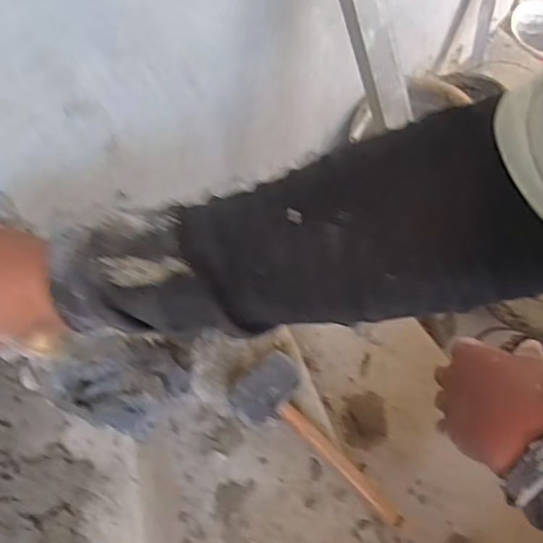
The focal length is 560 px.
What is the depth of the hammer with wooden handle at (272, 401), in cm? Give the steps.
Edges: (248, 370), (401, 522)
Actual size ≈ 29.0 cm
Apparent size = sqrt((401 - 248)^2 + (522 - 370)^2) = 216 px
Depth = focal length * actual size / apparent size = 560 * 29.0 / 216 = 75.2 cm
